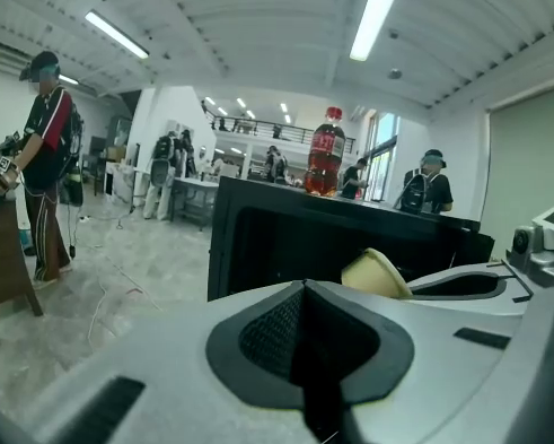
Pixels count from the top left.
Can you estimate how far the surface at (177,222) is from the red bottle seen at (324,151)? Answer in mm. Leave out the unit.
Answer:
3303
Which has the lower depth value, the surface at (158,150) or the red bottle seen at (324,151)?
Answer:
red bottle seen at (324,151)
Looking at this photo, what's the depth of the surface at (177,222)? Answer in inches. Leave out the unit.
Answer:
116.3
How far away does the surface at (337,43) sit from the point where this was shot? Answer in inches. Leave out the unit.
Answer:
48.5
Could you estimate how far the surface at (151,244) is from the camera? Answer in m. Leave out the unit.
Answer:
1.983
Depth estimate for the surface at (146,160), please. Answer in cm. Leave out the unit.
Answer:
309.8
